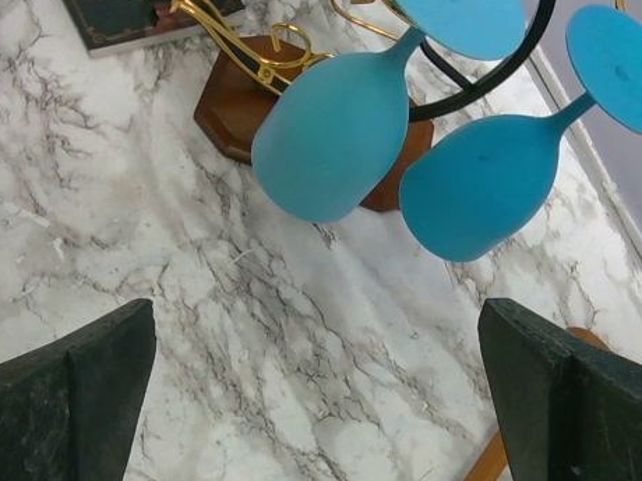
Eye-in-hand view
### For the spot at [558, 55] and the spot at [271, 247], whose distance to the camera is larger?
the spot at [558, 55]

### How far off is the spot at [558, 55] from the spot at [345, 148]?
46.6 centimeters

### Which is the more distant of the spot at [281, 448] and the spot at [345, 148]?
the spot at [281, 448]

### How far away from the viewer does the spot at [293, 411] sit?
41.3 centimeters

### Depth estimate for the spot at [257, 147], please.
34.8 centimeters

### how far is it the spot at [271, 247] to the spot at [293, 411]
13.2 centimeters

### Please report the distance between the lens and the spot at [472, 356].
47.4 centimeters

